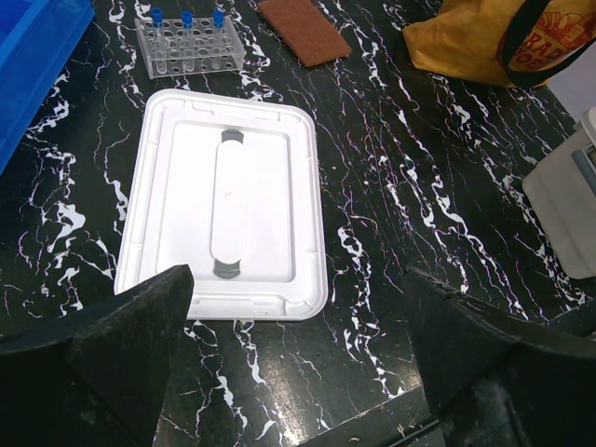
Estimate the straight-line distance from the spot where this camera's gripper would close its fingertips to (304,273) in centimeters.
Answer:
26.7

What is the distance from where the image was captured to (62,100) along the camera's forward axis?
443 millimetres

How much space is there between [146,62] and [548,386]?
533mm

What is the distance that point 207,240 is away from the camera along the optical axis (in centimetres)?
40.7

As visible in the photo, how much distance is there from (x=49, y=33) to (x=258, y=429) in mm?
498

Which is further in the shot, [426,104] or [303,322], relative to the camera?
[426,104]

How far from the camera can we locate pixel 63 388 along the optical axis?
0.227 feet

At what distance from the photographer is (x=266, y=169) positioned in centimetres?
46.9

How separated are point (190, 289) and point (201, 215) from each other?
281mm

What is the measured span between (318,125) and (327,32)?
201mm

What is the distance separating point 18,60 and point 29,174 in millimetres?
117

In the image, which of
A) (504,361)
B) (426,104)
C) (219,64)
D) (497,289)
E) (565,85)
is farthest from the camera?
(565,85)

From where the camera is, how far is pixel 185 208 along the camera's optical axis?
0.417m

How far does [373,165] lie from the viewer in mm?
521

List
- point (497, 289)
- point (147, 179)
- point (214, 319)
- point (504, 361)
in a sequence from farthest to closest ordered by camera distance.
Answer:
point (497, 289), point (147, 179), point (214, 319), point (504, 361)

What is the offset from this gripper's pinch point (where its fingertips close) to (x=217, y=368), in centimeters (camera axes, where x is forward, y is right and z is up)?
(20.8, -7.9, -12.0)

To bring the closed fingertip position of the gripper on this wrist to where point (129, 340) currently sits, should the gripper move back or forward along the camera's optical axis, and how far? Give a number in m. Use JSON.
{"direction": "back", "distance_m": 0.053}

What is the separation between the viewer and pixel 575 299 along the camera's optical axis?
1.664 ft

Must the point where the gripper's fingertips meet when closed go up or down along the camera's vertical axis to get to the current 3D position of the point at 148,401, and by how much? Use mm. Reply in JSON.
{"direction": "down", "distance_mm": 33}

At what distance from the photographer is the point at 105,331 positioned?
0.084m

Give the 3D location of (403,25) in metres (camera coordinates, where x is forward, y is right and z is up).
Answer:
(0.694, 0.201, 0.389)

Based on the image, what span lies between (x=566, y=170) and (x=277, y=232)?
401mm

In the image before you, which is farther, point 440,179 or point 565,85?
point 565,85

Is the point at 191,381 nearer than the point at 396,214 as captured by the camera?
Yes

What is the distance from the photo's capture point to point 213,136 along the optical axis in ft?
1.543

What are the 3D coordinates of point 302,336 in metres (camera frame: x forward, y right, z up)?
(0.391, 0.003, -0.118)

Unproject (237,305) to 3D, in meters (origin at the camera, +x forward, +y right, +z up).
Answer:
(0.380, -0.064, -0.083)
